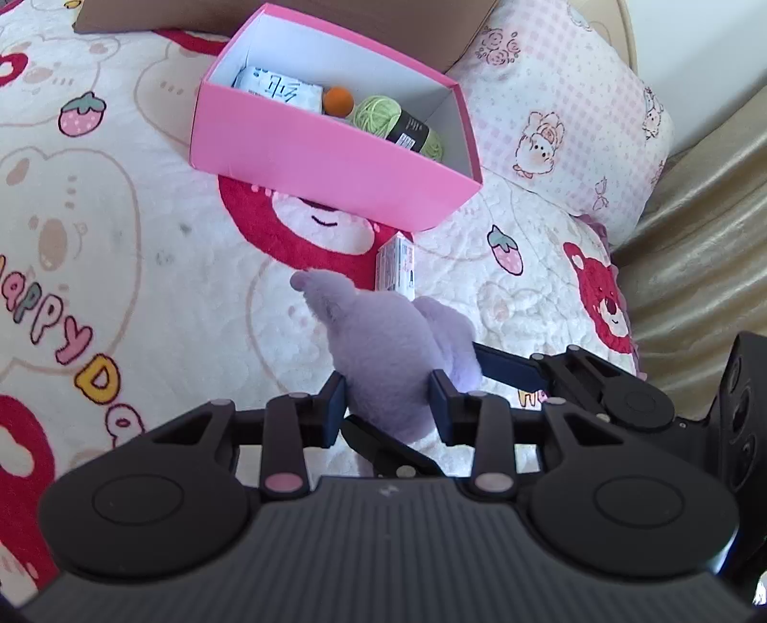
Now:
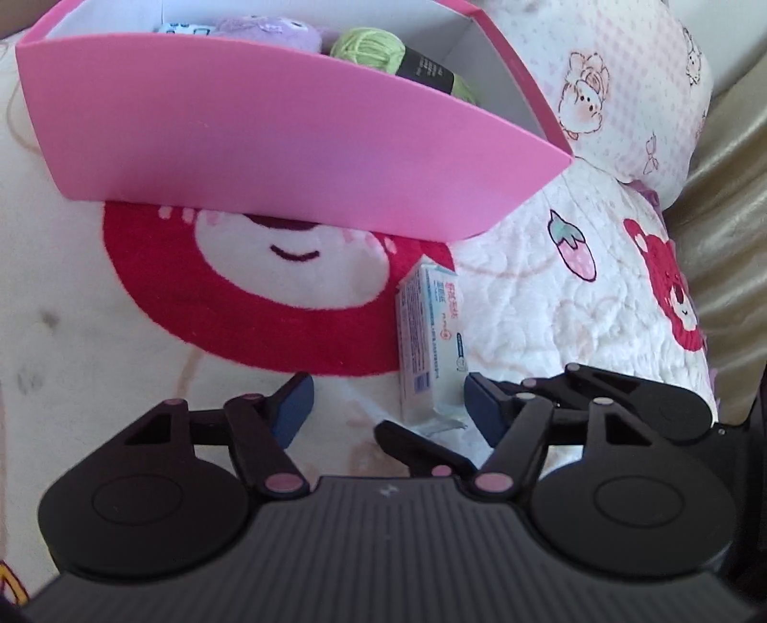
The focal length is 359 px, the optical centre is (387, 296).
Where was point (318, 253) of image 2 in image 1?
[336, 224]
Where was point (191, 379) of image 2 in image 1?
[265, 271]
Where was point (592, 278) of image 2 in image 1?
[518, 274]
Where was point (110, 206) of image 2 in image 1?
[222, 179]
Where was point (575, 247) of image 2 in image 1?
[508, 251]
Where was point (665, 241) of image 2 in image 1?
[606, 265]
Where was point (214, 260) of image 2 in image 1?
[281, 217]
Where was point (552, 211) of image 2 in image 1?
[494, 226]
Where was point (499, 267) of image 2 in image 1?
[444, 252]
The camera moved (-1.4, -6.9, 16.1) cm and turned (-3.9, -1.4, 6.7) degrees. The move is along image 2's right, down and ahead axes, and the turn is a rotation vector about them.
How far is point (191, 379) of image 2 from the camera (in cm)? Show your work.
In image 1: (265, 271)
Lens distortion: too large to triangulate
Depth ~ 14.1 cm
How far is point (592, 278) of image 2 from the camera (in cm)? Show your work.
In image 1: (518, 274)
Lens distortion: too large to triangulate
Depth ~ 31.6 cm
